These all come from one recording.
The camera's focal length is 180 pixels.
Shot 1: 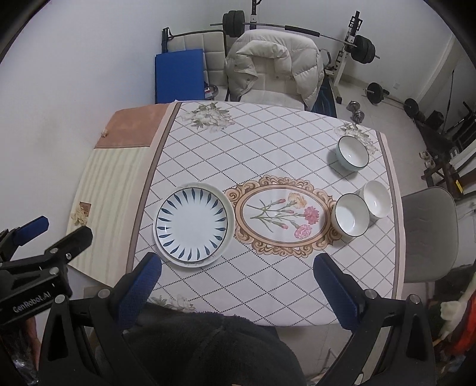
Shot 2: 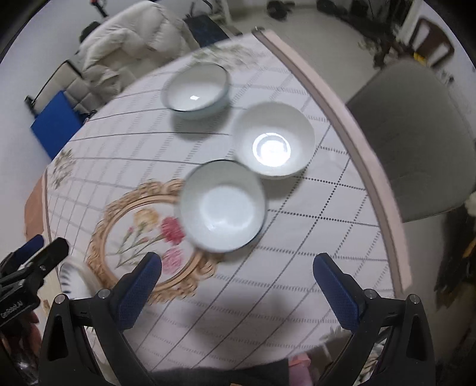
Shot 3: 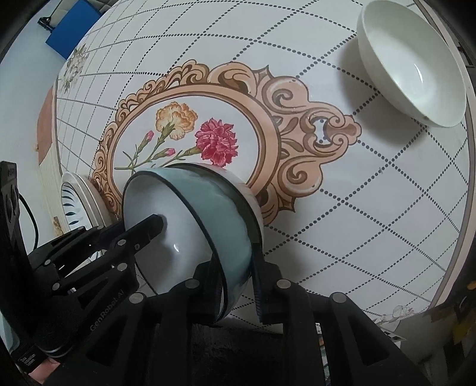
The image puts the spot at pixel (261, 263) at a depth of 9.3 centimetres.
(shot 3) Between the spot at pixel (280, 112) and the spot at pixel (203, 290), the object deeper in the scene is the spot at pixel (280, 112).
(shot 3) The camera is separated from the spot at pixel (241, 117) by 12.6 centimetres.
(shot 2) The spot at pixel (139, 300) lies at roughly 7.2 centimetres from the camera.
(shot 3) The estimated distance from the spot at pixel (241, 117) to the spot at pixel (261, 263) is 10.1 centimetres.
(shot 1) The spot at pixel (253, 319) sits 33.8 centimetres from the camera.
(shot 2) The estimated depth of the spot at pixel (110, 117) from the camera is 30.4 centimetres.
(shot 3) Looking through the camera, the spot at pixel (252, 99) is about 11.9 centimetres away.
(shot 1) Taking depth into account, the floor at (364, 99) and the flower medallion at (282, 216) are 207.3 centimetres apart.
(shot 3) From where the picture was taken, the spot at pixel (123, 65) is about 13.6 centimetres away.
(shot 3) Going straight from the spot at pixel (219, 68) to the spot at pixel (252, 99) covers 4.0 centimetres.
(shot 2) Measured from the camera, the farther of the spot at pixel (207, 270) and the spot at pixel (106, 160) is the spot at pixel (106, 160).
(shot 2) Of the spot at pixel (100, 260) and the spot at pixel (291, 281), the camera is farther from the spot at pixel (100, 260).
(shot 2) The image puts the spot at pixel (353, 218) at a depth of 22.4 centimetres.
